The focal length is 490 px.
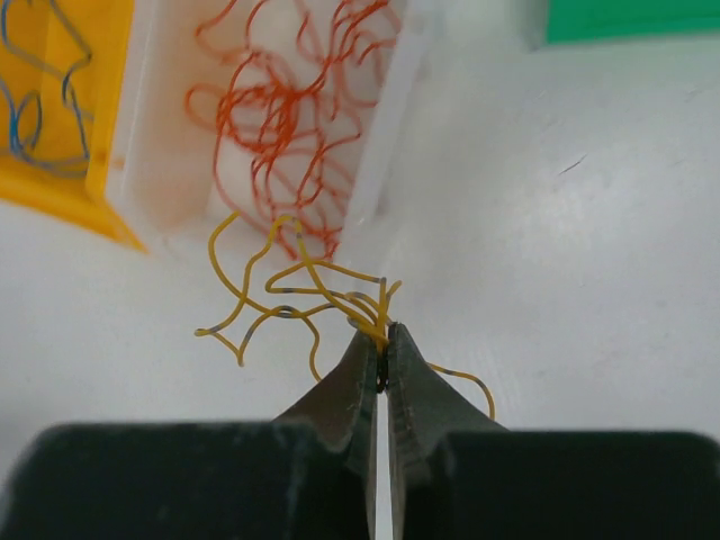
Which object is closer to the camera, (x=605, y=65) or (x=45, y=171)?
(x=605, y=65)

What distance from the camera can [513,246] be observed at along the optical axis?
0.27m

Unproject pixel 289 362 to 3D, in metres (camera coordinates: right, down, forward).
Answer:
(-0.045, 0.060, 0.314)

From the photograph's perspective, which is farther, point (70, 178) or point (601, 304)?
point (70, 178)

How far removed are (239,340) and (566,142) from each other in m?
0.23

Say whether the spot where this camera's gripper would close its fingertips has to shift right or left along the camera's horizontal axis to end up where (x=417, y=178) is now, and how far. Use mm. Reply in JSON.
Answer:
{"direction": "right", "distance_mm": 25}

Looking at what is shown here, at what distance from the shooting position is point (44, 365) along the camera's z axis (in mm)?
355

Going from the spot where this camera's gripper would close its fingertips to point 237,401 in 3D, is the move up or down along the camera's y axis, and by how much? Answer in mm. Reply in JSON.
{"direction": "down", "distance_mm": 68}

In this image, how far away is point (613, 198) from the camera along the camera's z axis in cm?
25.3

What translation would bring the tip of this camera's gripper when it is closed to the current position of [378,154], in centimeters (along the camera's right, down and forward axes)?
(0.0, -6.6, 4.9)

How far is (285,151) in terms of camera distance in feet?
0.92

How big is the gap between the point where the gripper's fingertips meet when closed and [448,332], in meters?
0.15

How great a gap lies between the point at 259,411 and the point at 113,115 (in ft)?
0.65

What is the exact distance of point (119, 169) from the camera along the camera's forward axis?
0.728ft

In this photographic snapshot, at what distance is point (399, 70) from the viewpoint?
0.19 metres

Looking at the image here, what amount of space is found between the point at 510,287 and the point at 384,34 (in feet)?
0.50

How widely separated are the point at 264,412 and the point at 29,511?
1.010 feet

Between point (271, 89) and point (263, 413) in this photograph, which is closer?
point (271, 89)

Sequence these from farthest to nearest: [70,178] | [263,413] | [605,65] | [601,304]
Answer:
[263,413]
[70,178]
[601,304]
[605,65]

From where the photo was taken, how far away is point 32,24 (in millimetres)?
289

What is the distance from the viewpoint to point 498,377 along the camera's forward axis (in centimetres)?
28.6

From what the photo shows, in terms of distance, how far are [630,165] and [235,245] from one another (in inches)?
9.06

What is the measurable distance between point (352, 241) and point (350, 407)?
209 mm

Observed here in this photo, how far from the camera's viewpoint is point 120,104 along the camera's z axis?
0.21 meters

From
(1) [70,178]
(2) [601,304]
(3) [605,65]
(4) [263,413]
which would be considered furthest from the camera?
(4) [263,413]

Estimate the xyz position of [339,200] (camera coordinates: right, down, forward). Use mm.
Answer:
(-12, -39, 280)

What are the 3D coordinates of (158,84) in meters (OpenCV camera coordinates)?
(-0.089, -0.082, 0.221)
